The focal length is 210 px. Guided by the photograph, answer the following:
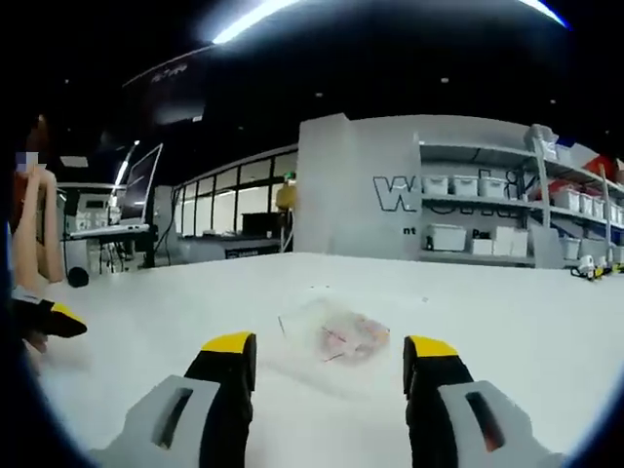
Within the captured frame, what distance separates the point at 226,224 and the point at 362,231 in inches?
158.29

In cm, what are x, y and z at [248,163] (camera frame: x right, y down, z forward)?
(-170.4, -178.3, 413.8)

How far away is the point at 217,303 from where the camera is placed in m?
0.309

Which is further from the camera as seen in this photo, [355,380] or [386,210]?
[386,210]

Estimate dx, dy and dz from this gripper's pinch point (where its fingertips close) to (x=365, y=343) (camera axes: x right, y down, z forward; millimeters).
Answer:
(33, 54, 75)

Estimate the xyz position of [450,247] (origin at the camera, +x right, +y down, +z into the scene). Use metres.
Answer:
(1.363, 0.044, 1.926)

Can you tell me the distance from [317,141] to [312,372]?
9.962 feet

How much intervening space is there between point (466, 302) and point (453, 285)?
0.152 meters

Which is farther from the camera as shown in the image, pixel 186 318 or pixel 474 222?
pixel 474 222

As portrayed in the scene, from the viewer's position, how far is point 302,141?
9.275 ft

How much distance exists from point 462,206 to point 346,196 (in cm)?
152.9

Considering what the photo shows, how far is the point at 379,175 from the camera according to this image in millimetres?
2564

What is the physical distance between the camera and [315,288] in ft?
1.477

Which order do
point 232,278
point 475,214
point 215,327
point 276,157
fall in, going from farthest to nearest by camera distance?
point 276,157, point 475,214, point 232,278, point 215,327

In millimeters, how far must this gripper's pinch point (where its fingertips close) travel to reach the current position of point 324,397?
66

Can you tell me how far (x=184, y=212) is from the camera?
490.4 centimetres

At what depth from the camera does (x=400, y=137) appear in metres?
2.426

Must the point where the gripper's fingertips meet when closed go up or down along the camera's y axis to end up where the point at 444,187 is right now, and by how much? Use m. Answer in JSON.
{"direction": "up", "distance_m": 0.636}

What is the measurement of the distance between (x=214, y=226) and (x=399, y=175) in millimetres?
4286

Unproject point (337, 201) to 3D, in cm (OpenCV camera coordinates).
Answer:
(17.8, -55.5, 270.1)

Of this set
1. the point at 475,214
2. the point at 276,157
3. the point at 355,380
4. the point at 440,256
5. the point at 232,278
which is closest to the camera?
the point at 355,380

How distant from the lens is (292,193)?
2656 millimetres

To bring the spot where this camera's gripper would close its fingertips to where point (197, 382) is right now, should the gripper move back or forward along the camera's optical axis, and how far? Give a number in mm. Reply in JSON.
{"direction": "back", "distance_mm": 75}

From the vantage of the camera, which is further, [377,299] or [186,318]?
[377,299]

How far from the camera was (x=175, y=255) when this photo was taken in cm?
225.5

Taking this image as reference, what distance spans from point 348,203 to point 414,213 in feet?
2.864

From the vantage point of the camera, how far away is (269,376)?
14.9 cm
